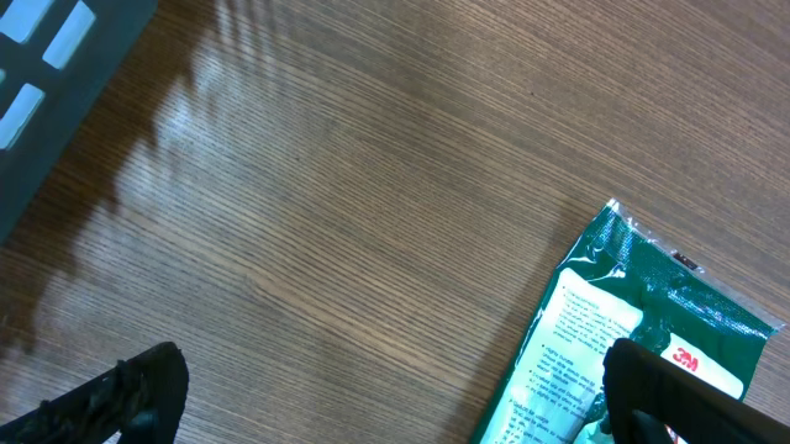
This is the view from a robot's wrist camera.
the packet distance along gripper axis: 118 mm
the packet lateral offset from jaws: right 134 mm
